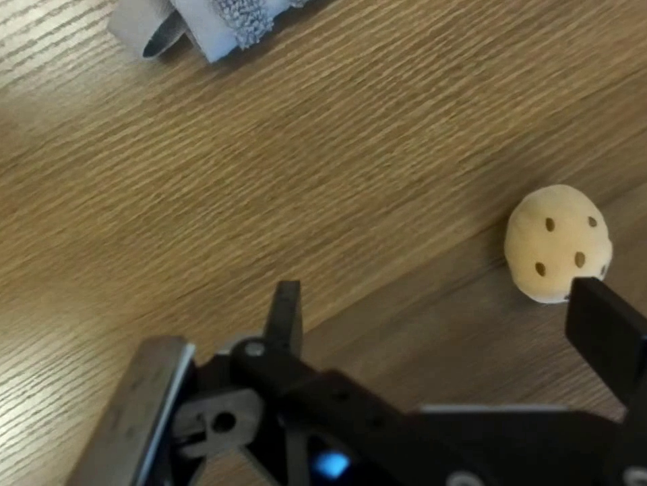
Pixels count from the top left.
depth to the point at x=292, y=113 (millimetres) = 222
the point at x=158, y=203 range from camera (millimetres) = 232
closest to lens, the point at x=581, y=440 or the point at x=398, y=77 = point at x=581, y=440
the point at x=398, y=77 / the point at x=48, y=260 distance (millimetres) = 181
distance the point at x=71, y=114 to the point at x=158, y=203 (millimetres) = 51
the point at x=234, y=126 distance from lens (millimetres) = 222
